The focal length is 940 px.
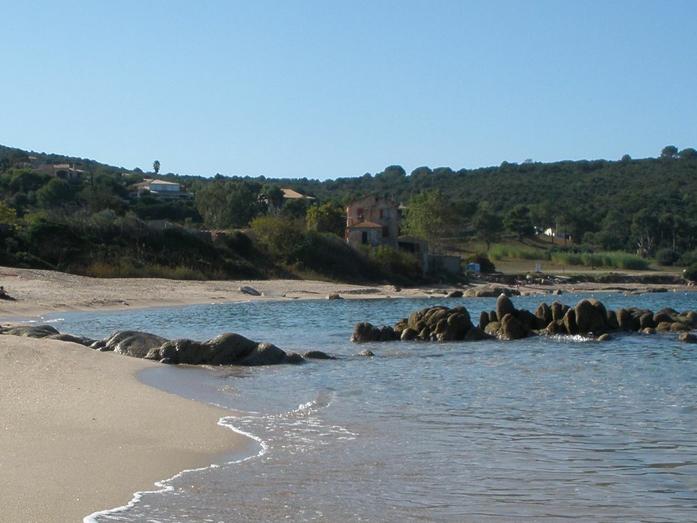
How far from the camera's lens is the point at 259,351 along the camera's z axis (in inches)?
749

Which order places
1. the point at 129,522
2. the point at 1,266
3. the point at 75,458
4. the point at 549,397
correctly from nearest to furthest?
the point at 129,522, the point at 75,458, the point at 549,397, the point at 1,266

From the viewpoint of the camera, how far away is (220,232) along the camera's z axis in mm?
69511

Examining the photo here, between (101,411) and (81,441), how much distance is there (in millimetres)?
1843

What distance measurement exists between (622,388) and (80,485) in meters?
10.6

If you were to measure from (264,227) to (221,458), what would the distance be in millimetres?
63177

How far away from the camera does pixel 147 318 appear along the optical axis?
33348 mm

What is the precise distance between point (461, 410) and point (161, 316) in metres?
23.5

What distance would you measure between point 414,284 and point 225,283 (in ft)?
74.1

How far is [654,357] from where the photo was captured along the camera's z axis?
2121 cm

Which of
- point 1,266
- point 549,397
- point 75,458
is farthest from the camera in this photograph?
point 1,266

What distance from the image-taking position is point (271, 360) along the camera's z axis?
18925 mm

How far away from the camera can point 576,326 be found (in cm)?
2848

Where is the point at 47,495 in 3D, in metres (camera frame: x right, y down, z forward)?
(-2.14, 1.67, 6.48)

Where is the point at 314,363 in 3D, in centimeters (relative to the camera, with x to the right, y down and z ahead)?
(-72, 213, 1955)

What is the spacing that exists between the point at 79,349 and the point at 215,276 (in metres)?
46.1

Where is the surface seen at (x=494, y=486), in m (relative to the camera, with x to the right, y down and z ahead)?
(1.17, 1.81, 7.59)

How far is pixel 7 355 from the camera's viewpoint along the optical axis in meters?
14.3

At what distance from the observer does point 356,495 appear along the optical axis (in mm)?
7256

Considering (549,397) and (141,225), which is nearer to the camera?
(549,397)

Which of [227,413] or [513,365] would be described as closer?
[227,413]

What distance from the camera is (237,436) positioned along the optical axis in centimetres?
1010

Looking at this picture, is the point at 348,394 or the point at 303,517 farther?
the point at 348,394
